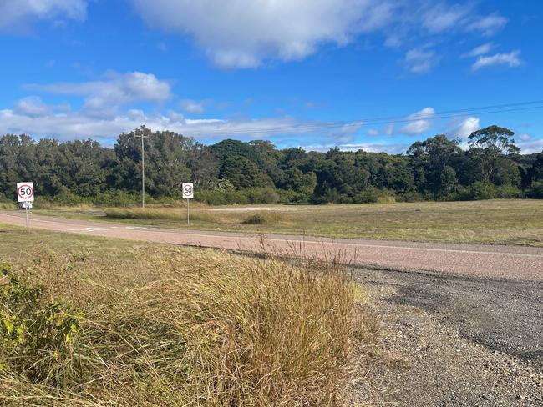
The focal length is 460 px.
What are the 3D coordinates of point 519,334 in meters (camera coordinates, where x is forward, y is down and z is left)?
(5.48, 1.55, -2.92)

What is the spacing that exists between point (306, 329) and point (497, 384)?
1.87 m

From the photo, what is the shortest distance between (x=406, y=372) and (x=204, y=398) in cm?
220

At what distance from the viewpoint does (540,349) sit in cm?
494

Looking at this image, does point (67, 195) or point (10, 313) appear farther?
point (67, 195)

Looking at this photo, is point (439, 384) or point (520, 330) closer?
point (439, 384)

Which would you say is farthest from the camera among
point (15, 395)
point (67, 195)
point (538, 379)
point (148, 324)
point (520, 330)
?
point (67, 195)

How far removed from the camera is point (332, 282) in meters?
4.80

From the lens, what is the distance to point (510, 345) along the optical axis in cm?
509

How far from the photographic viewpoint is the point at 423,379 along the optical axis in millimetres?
4102

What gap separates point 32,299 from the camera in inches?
148

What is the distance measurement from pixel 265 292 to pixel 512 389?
89.5 inches

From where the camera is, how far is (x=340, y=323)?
4.32 meters

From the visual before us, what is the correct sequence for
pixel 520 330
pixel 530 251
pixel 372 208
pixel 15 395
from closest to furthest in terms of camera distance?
pixel 15 395, pixel 520 330, pixel 530 251, pixel 372 208

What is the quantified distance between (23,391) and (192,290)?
4.26 ft

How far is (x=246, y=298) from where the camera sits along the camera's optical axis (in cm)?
375

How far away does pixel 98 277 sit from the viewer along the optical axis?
458 cm

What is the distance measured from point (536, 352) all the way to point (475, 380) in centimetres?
123

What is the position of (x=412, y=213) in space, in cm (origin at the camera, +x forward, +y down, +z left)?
(4100, 92, -1244)

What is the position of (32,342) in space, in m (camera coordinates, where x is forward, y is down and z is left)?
(3.29, 0.98, 1.69)

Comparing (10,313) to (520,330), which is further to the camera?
(520,330)

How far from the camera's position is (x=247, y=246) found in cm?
1462

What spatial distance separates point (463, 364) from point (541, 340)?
56.3 inches
